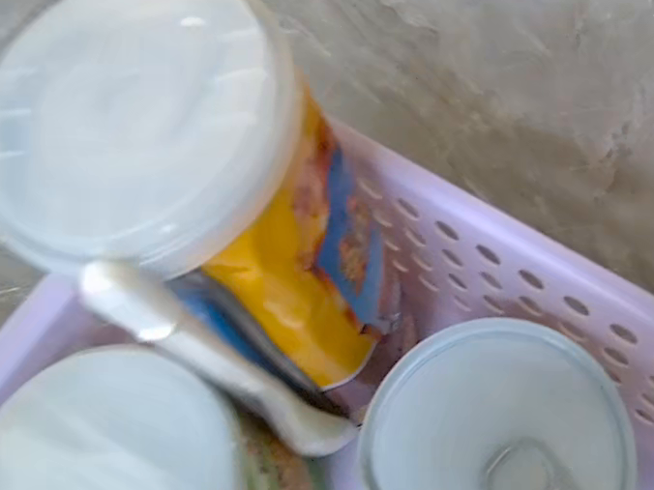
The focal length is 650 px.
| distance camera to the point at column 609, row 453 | 15.5 centimeters. |
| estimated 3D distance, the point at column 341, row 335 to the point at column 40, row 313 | 8.5 centimeters. |
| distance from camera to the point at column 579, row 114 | 27.3 centimeters. |
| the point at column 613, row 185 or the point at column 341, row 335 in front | The point at column 341, row 335. |
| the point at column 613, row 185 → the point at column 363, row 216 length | 12.0 centimeters. |
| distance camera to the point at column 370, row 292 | 20.1 centimeters. |
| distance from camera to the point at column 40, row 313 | 20.0 centimeters. |
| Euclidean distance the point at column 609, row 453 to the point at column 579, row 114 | 15.9 centimeters. |
